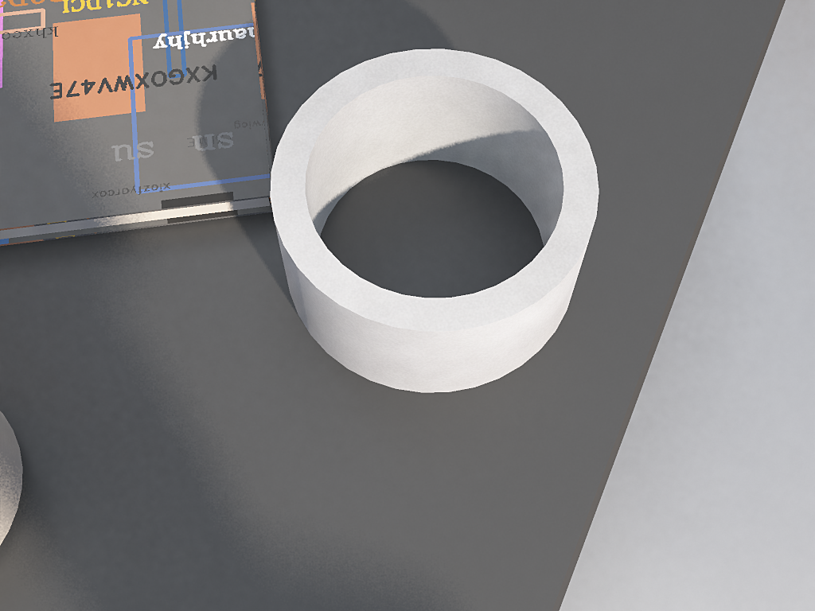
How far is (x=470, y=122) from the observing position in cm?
36.1

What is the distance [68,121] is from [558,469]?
20.1 cm

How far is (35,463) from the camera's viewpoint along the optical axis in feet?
1.113

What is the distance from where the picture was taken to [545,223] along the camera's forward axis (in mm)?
363

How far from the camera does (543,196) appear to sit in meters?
0.357

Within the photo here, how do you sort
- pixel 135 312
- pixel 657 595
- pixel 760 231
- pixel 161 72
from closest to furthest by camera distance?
1. pixel 135 312
2. pixel 161 72
3. pixel 657 595
4. pixel 760 231

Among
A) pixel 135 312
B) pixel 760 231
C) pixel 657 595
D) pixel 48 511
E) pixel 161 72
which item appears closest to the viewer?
pixel 48 511

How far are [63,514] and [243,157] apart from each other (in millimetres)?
128

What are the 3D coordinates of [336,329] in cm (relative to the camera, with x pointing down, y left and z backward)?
(0.7, 2.1, -32.9)

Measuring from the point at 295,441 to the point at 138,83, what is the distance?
5.48 inches

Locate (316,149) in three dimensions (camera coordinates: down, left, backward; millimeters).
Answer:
(-47, 27, -335)

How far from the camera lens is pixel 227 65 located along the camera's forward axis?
0.388 m

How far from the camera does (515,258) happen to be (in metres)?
0.369

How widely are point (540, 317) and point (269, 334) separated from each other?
90 millimetres

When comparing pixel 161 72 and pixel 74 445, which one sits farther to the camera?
pixel 161 72

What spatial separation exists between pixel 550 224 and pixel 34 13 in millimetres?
200

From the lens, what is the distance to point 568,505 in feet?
1.096

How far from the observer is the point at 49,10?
15.66 inches

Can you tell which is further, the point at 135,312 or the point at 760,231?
the point at 760,231

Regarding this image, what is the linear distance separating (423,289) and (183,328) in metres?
0.079

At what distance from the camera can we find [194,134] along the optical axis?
37.6 centimetres

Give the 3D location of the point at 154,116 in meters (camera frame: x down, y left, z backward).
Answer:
(-0.065, 0.086, -0.379)
